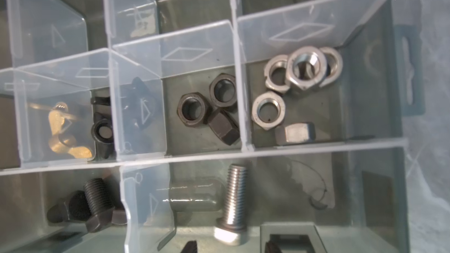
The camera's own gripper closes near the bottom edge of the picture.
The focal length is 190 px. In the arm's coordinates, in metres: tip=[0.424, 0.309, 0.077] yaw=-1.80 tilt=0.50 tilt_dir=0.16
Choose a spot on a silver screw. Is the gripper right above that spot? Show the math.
Silver screw: pixel (234, 196)
Spot straight below the gripper: (241, 217)
Gap right in the picture ≈ -0.005 m
Gap up in the picture ≈ 0.013 m
Picture right, in the arm's axes = (cos(yaw), sin(yaw)) = (cos(-1.80), sin(-1.80)) = (-0.227, -0.974)
Picture up, in the arm's axes = (-sin(yaw), cos(yaw)) = (0.974, -0.227)
Move = gap right × picture right + gap up × picture up = -0.005 × (-0.227, -0.974) + 0.013 × (0.974, -0.227) = (0.014, 0.002) m
Target = tip + move = (0.424, 0.309) + (0.014, 0.002) = (0.438, 0.311) m
Length of the move = √(0.014² + 0.002²) = 0.014 m
Lined up (within 0.02 m)? 0.014 < 0.02, so yes
